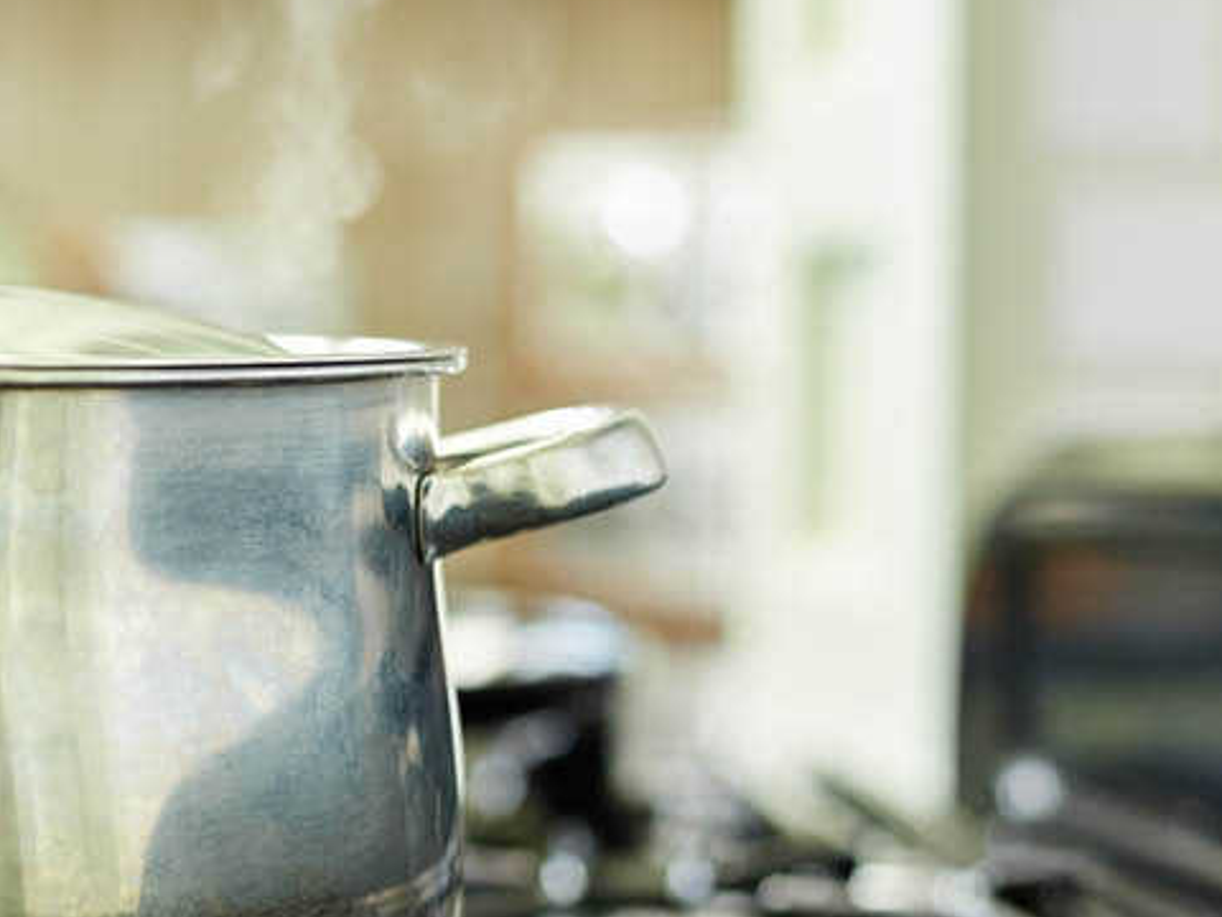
Q: Find the depth of the pot side handle near column 533, row 472. Reply in plain English.
A: The pot side handle near column 533, row 472 sits 76.5 cm from the camera.
